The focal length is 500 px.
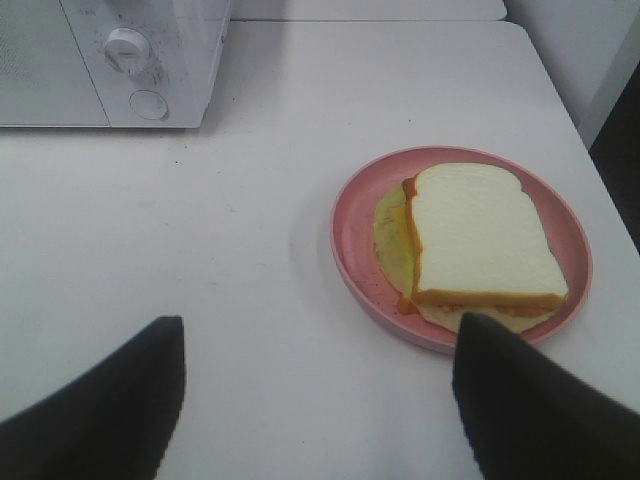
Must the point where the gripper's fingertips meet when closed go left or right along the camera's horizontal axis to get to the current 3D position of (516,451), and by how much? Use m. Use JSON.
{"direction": "right", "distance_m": 0.035}

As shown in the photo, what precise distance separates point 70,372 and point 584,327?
382 millimetres

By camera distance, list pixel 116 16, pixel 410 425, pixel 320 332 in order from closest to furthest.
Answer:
pixel 410 425 < pixel 320 332 < pixel 116 16

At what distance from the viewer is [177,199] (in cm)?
47.5

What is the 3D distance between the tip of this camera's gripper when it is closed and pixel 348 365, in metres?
0.255

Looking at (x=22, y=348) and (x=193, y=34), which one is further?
(x=193, y=34)

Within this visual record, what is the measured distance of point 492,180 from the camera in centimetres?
40.6

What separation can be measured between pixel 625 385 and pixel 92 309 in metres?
0.398

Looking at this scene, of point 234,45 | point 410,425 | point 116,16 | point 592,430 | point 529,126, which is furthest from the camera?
point 234,45

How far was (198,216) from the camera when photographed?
1.510ft

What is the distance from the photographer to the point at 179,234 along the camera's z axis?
44.6cm

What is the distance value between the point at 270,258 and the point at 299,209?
6.2 centimetres

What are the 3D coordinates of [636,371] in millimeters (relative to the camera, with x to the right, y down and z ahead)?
(227, 109, 361)

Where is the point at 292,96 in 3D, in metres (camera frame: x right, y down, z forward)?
(-0.031, -0.144, 0.583)

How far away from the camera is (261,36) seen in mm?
669

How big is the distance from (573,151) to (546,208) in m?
0.127

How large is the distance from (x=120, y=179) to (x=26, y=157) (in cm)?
10.8

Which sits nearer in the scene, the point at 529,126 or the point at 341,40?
the point at 529,126

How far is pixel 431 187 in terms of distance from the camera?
1.314 feet

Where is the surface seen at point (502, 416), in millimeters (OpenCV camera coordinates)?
(35, 38, 96)

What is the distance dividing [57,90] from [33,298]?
208 mm

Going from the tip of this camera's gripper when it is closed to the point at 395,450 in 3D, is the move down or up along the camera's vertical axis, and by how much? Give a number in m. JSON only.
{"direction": "down", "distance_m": 0.118}

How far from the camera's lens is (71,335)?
38.0cm

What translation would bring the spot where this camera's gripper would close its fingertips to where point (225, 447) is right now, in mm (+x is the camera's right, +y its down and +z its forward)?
(-61, 116, 206)

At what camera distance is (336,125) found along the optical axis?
547 mm

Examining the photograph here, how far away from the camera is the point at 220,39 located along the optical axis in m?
0.595

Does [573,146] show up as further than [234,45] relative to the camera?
No
